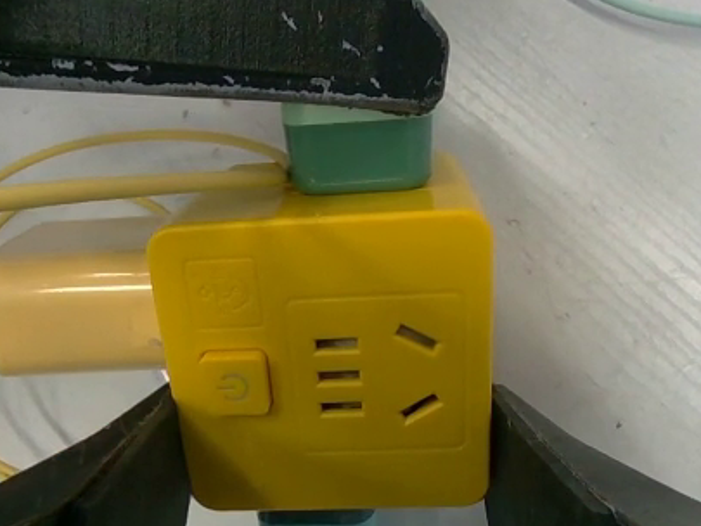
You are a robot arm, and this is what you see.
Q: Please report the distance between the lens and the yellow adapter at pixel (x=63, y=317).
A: 13.3 cm
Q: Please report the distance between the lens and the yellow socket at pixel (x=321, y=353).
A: 11.8 cm
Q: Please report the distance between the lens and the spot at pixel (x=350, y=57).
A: 10.7 cm
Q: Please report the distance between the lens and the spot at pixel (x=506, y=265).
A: 19.2 cm
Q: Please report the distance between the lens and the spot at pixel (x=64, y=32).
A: 9.7 cm
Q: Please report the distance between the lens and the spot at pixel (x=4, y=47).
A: 9.4 cm
